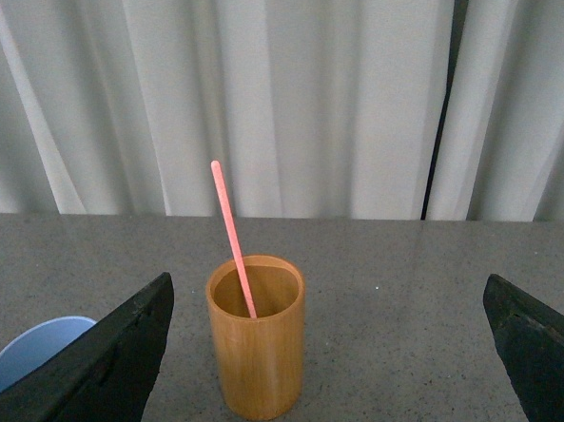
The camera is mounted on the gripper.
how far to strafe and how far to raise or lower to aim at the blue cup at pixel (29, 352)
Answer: 21.6 cm to the left / 18.3 cm down.
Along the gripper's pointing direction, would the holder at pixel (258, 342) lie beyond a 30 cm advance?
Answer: No.
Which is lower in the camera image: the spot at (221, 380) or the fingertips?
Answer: The spot at (221, 380).
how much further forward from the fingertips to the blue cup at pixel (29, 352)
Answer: 12.0 cm.
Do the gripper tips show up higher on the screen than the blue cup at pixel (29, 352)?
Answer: Yes.
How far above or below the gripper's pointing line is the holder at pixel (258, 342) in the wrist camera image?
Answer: 16.8 cm down.
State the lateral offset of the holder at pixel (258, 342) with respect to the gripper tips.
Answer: 3.3 cm to the left.
